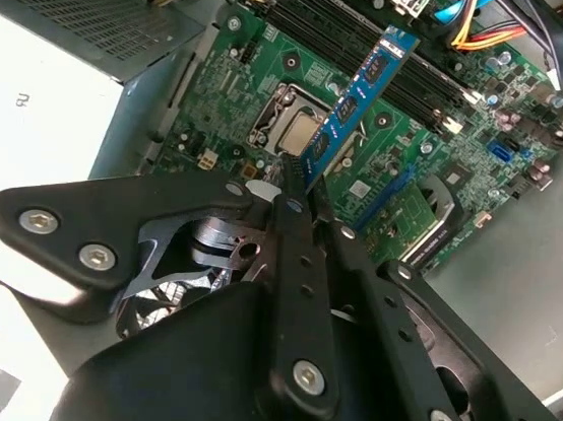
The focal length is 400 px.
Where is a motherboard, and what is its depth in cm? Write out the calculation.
Pixel: (452, 143)
Endpoints: (213, 42), (550, 181)
Size in the image = sqrt((550 - 213)^2 + (181 - 42)^2) = 365 px
Physical size ≈ 25.0 cm
Distance from the camera = focal length * physical size / size in the image = 400 * 25.0 / 365 = 27.4 cm
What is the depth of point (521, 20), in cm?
19.7
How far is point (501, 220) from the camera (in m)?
0.304
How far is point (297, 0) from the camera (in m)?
0.239
